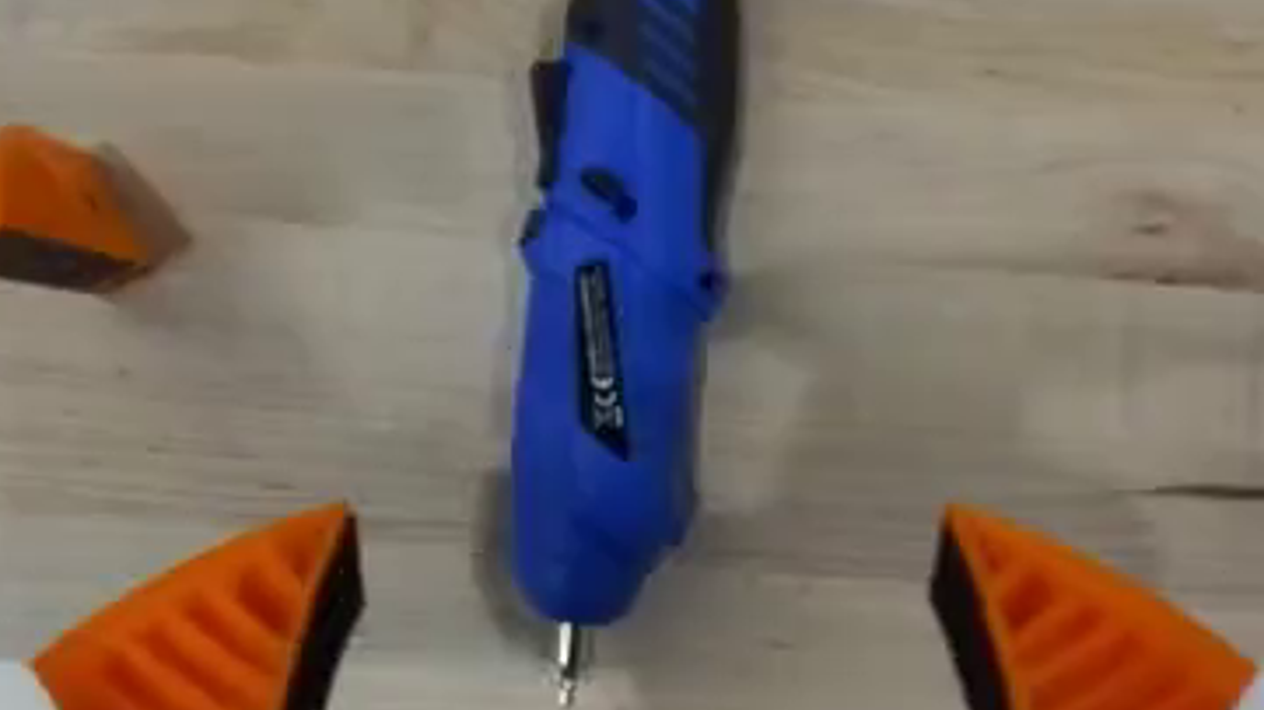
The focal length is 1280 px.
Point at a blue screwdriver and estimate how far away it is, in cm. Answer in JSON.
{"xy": [639, 89], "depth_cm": 33.2}
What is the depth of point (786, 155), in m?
0.369
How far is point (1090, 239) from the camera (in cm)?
36.8
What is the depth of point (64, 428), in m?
0.379
